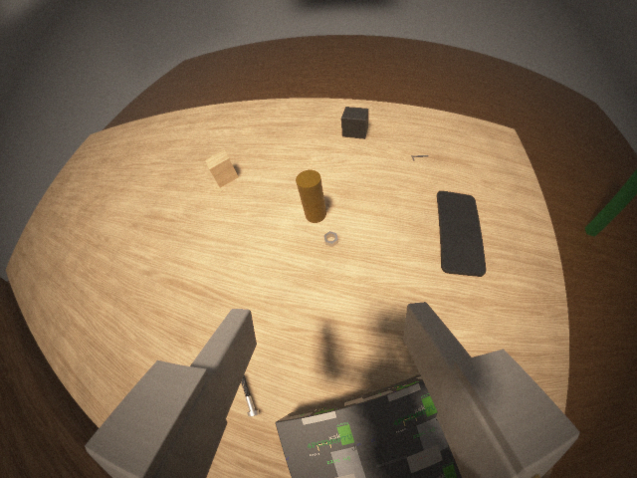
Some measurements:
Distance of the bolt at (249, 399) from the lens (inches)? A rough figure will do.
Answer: 10 in
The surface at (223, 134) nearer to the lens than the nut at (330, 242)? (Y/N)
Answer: N
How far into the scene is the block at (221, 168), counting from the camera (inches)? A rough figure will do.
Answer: 17 in
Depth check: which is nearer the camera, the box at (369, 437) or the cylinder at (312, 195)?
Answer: The box
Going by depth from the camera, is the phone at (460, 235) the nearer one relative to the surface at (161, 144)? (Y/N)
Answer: Y
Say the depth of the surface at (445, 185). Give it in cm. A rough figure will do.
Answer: 40 cm
